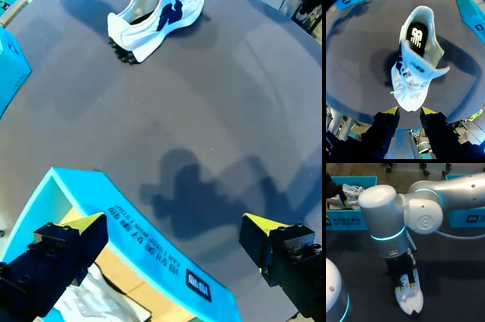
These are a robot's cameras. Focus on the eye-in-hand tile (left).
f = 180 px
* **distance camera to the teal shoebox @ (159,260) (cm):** 22.9
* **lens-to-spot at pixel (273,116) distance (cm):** 30.4
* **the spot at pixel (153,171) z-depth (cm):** 33.0
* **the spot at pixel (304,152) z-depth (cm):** 28.8
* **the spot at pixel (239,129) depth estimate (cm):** 31.3
